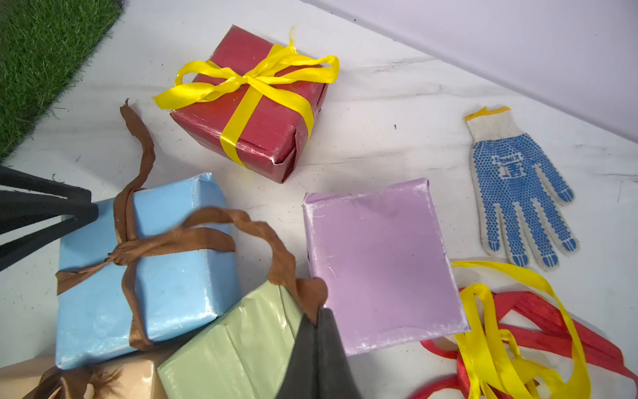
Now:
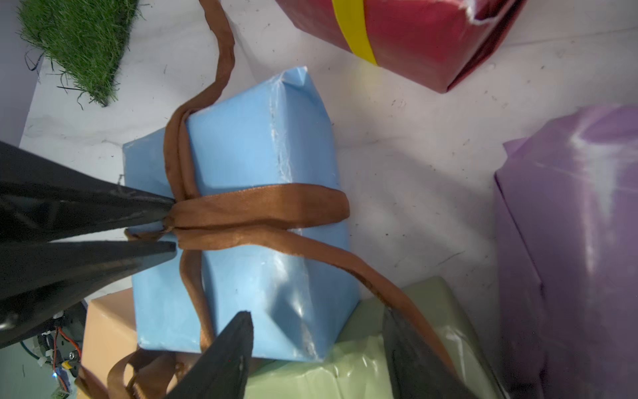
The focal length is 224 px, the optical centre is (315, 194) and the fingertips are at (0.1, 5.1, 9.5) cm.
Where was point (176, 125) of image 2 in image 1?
[125, 197]
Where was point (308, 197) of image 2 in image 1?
[212, 235]
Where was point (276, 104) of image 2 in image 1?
[195, 189]
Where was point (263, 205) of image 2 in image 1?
[185, 238]
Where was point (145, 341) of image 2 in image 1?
[66, 359]
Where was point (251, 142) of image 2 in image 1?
[178, 208]
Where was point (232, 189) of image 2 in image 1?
[163, 233]
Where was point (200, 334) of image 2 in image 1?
[130, 331]
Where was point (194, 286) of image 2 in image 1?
[132, 293]
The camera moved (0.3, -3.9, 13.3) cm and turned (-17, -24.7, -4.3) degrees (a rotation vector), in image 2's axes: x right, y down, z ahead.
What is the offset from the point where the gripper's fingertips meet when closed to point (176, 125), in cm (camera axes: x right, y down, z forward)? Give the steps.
Match in image 1: (125, 197)
Lens distortion: small
With the camera's turn undone = (125, 197) rotated by (17, 24.7, 4.3) degrees = (251, 126)
Disparity in x = 251 − 176 = 75 px
Pixels from centre = 251 − 315 = -64 px
Depth = (focal length × move right − pixels from centre × move ahead) ÷ disparity = (224 × 0.3 − (-64) × 13.3) ÷ 75 = (67.2 − (-851.2)) ÷ 75 = 918.4 ÷ 75 = 12.2 cm
Right of the camera ≈ -7.6 cm
Down from the camera ≈ -3.5 cm
From the fingertips = (right, down, depth) − fingertips = (-7.6, -3.5, 12.2) − (0.1, 5.1, 9.5) = (-7.7, -8.6, 2.7) cm
If I closed now, would that point be between the fingertips? no
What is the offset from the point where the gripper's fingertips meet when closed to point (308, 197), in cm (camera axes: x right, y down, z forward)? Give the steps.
Match in image 1: (212, 235)
Lens distortion: small, but non-square pixels can throw off triangulation
Estimated depth ≈ 10.8 cm
Right of the camera = (x − centre x) × depth ÷ focal length = (308 − 315) × 10.8 ÷ 224 = -0.3 cm
Down from the camera = (y − centre y) × depth ÷ focal length = (197 − 194) × 10.8 ÷ 224 = 0.1 cm
From the fingertips = (right, down, depth) − fingertips = (-0.3, 0.1, 10.8) − (0.1, 5.1, 9.5) = (-0.4, -5.0, 1.3) cm
If I closed now, would that point be between the fingertips? no
